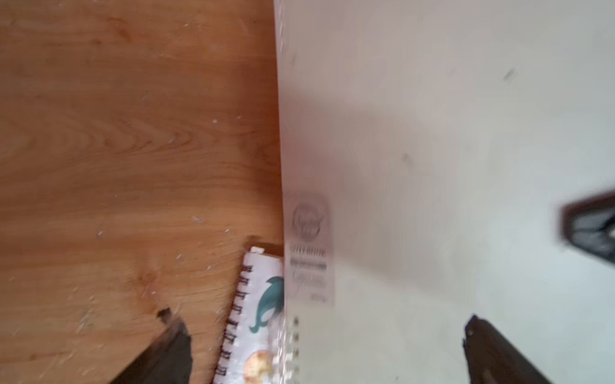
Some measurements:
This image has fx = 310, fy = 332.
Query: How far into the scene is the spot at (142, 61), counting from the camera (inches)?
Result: Roughly 9.1in from the viewpoint.
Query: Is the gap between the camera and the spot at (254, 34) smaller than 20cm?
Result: No.
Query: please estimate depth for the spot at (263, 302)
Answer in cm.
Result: Around 21.9cm.
